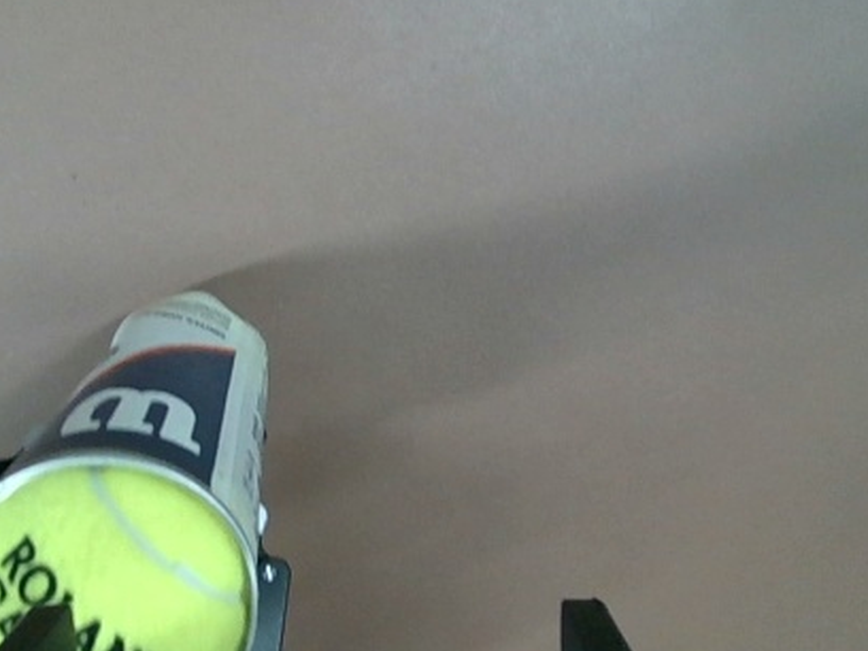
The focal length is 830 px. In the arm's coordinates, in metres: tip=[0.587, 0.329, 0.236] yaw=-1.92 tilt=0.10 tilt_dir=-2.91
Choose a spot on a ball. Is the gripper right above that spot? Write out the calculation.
Ball: at (94, 601)
Going straight down, the gripper lands at: (320, 345)
Error right in the image ≈ -0.051 m
Error up in the image ≈ -0.007 m
Image right, in the arm's axes = (cos(yaw), sin(yaw)) = (cos(-1.92), sin(-1.92)) = (-0.342, -0.940)
Image up, in the arm's axes = (-sin(yaw), cos(yaw)) = (0.940, -0.342)
Move = error right × image right + error up × image up = -0.051 × (-0.342, -0.940) + (-0.007) × (0.940, -0.342) = (0.011, 0.050) m
Target = tip + move = (0.587, 0.329) + (0.011, 0.050) = (0.598, 0.379) m
Length of the move = √(0.011² + 0.050²) = 0.051 m
Lined up (within 0.02 m)? 0.051 ≥ 0.02, so no
